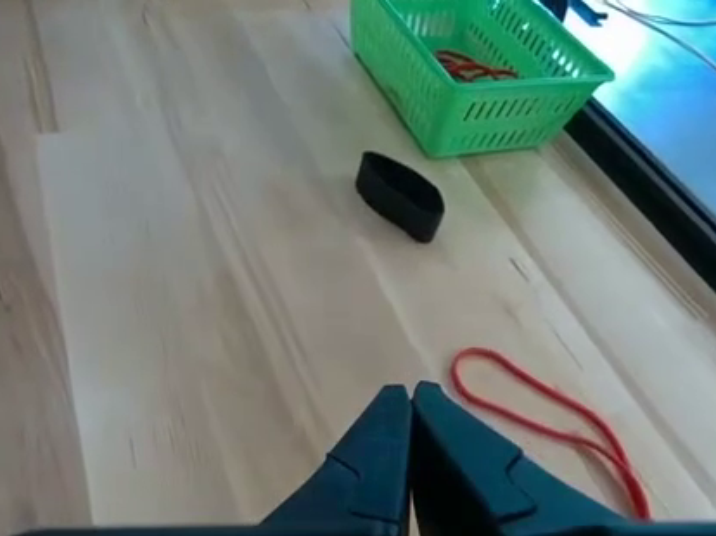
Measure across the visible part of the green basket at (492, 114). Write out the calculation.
True size: about 13.9 cm
Edge pixels: (374, 78), (611, 78)
Size in the image = 611 - 374 = 237 px
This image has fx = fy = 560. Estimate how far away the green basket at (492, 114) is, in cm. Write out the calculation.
Depth = focal length * true size / size in the image = 560 * 13.9 / 237 = 32.8 cm
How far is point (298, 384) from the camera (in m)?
0.223
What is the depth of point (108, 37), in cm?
34.3
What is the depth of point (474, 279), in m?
0.277
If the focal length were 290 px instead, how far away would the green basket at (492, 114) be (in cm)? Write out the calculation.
Depth = focal length * true size / size in the image = 290 * 13.9 / 237 = 17.0 cm
